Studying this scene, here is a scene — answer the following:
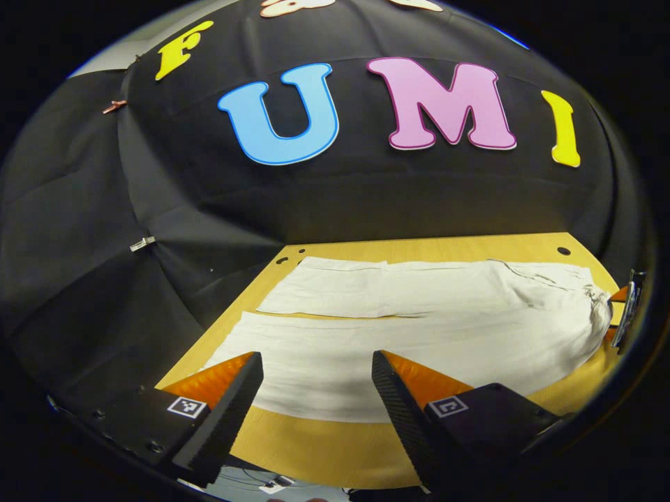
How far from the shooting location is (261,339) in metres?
0.393

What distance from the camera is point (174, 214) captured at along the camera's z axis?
2.169ft

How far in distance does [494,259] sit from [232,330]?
0.674 meters

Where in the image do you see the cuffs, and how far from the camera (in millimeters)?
(241, 341), 394 millimeters

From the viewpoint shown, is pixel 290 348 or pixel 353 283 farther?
pixel 353 283

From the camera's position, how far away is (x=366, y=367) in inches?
11.88

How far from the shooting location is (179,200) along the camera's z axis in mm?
656

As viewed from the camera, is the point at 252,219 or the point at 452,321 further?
the point at 252,219

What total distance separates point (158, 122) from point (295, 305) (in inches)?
33.31

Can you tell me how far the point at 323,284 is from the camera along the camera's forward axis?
54.5 cm

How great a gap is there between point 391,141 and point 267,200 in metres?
0.410

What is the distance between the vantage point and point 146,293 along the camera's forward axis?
0.604 meters

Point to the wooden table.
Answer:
[318, 439]

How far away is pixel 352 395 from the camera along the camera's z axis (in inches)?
10.04

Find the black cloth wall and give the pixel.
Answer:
(81, 230)

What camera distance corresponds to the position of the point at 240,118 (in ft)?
1.512

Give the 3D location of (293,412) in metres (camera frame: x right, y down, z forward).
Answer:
(-0.053, 0.263, 0.237)

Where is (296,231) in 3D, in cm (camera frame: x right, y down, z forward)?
(-13.1, -7.7, 74.8)

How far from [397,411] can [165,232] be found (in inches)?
35.50

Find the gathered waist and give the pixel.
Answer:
(592, 307)

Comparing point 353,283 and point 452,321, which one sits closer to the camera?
point 452,321
